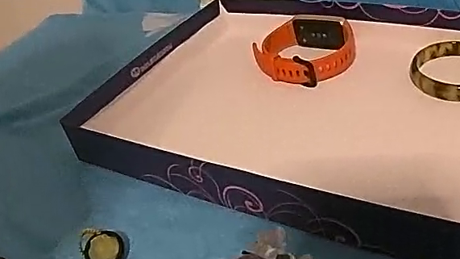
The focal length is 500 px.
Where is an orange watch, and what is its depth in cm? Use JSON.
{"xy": [317, 33], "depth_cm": 35.1}
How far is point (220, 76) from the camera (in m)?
0.360
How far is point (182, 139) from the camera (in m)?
0.308
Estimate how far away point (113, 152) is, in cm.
28.2
